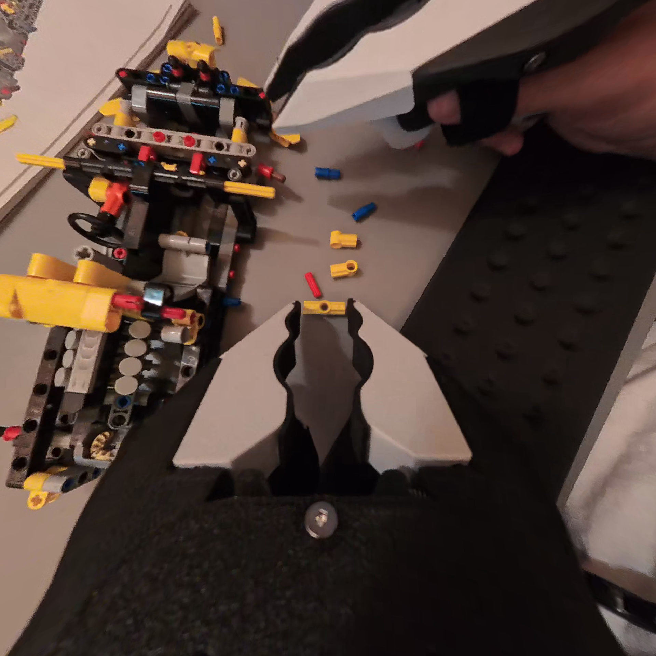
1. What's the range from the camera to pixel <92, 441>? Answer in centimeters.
About 12.8 centimeters
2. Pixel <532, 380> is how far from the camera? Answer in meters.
About 0.137 meters
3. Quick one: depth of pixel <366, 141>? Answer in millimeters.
About 184 millimeters
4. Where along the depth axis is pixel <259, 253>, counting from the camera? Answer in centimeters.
About 16.8 centimeters
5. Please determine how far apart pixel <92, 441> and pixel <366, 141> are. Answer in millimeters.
About 230 millimeters
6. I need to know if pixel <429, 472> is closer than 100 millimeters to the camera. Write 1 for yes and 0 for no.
1
